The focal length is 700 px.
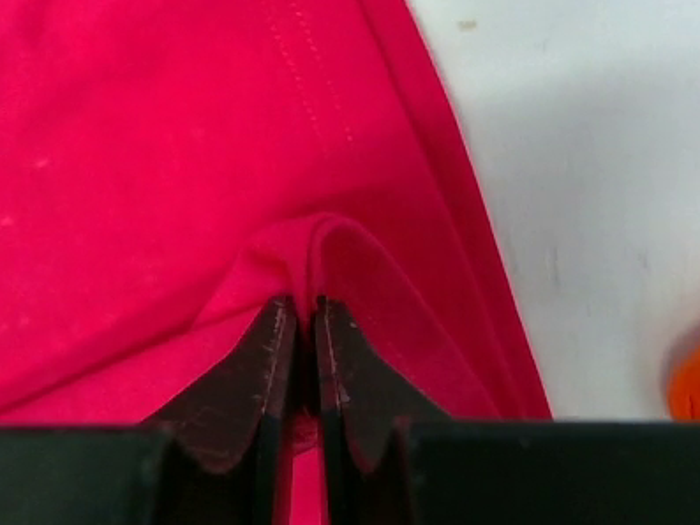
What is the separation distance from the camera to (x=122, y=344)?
17.3 cm

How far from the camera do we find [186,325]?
6.72 inches

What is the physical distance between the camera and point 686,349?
182 mm

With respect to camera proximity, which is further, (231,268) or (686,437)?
(231,268)

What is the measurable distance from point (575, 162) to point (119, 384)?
4.96 inches

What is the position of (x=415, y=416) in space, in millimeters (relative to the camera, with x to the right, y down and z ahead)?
(8, 18, 84)

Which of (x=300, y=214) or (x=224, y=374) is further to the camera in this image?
(x=300, y=214)

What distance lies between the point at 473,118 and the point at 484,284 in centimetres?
4.1

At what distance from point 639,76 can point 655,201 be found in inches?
1.20

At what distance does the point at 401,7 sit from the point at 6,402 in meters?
0.14

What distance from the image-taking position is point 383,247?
0.17 meters

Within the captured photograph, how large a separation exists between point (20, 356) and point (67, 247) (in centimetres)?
3.2

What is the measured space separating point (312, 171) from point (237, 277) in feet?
0.10

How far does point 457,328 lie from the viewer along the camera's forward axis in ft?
0.57

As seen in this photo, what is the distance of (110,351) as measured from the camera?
0.17 m

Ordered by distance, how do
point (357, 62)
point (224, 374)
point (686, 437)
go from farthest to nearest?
1. point (357, 62)
2. point (224, 374)
3. point (686, 437)

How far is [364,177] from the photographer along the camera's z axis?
16.5 cm

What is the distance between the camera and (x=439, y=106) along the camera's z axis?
0.17 metres

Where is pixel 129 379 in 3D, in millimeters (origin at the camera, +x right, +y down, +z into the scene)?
(-56, 29, 174)

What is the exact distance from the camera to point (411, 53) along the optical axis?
16.4cm

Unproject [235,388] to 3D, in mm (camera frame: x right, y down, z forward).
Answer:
(-15, 17, 93)

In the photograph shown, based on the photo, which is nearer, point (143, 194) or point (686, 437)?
point (686, 437)

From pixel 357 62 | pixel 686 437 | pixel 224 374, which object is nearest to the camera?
pixel 686 437
